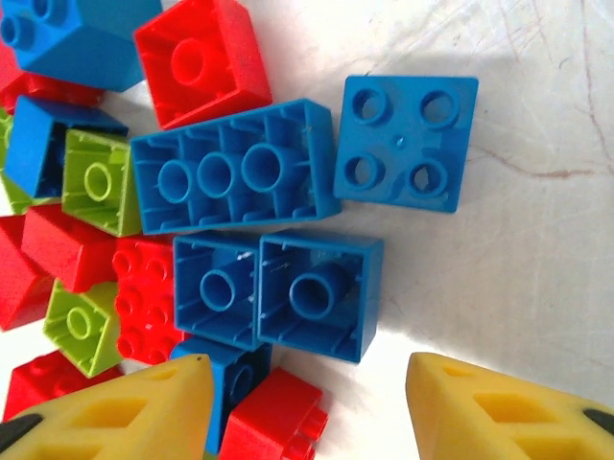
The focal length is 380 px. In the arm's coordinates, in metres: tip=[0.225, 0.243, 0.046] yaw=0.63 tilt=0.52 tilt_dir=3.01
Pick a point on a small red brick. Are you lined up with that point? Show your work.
Small red brick: pixel (278, 422)
Going straight down, the gripper lands at: (325, 354)
Error right in the image ≈ -0.015 m
Error up in the image ≈ -0.025 m
Image right, in the arm's axes = (cos(yaw), sin(yaw)) = (cos(0.63), sin(0.63)) = (0.808, 0.589)
Image up, in the arm's axes = (-sin(yaw), cos(yaw)) = (-0.589, 0.808)
Move = error right × image right + error up × image up = -0.015 × (0.808, 0.589) + (-0.025) × (-0.589, 0.808) = (0.003, -0.029) m
Goal = tip + move = (0.225, 0.243) + (0.003, -0.029) = (0.228, 0.214) m
Length of the move = √(0.003² + (-0.029)²) = 0.029 m
Lined up (within 0.02 m)? 0.029 ≥ 0.02, so no
